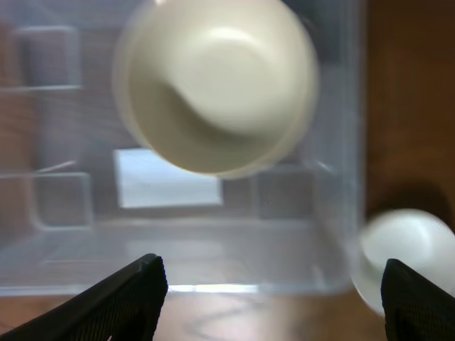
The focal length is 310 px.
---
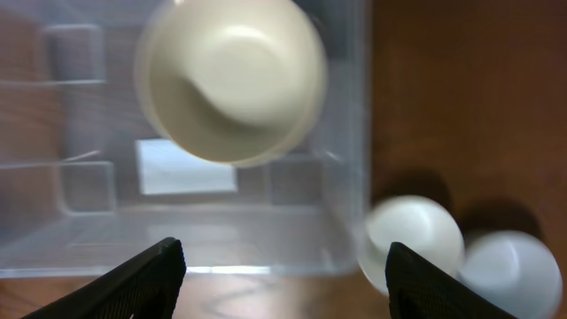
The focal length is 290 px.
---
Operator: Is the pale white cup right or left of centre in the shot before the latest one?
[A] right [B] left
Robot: [A] right
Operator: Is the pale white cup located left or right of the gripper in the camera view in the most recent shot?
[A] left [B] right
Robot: [B] right
